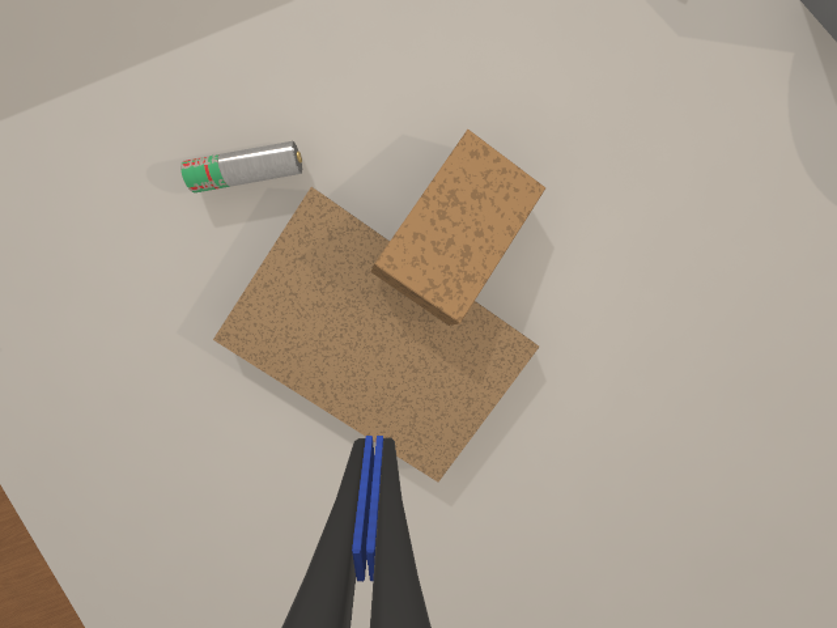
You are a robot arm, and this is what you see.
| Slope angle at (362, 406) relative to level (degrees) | 0 |
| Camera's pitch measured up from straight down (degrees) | 9 |
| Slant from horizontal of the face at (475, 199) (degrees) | 16 |
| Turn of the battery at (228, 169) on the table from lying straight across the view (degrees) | 10 |
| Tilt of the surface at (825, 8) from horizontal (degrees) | 90 |
